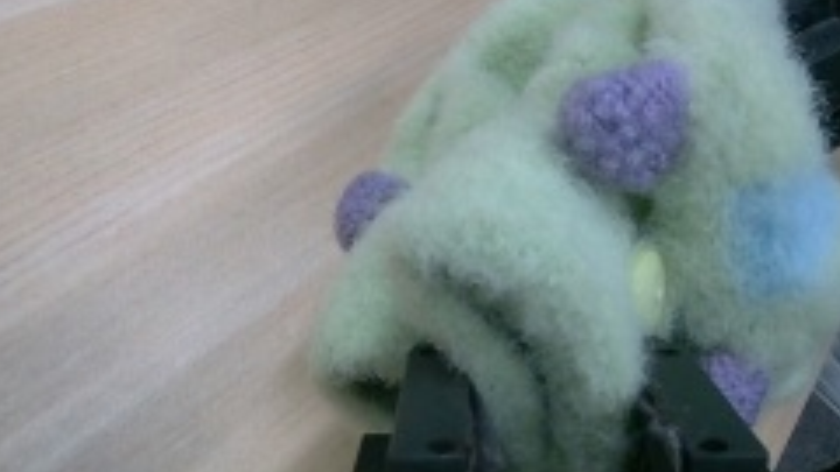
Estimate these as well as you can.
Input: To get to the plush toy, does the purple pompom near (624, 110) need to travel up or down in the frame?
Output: Down.
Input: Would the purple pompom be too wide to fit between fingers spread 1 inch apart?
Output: No.
